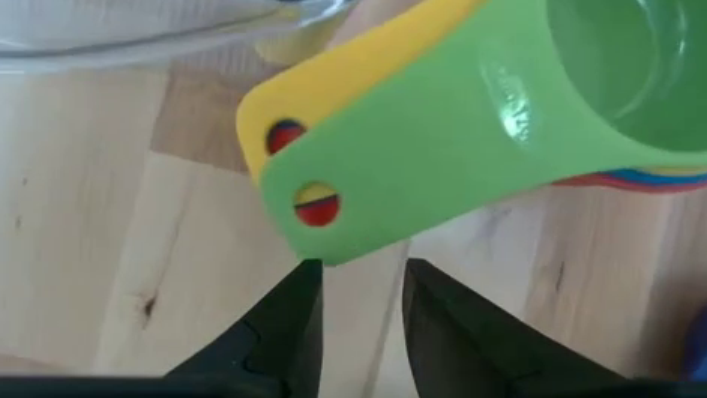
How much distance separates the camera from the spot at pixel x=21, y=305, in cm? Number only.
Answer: 14.8
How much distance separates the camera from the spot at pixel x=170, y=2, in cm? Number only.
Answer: 15.5
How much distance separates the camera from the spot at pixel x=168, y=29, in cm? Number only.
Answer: 15.5
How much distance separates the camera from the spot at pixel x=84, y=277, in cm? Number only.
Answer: 15.1
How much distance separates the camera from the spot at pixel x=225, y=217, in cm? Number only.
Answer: 15.8
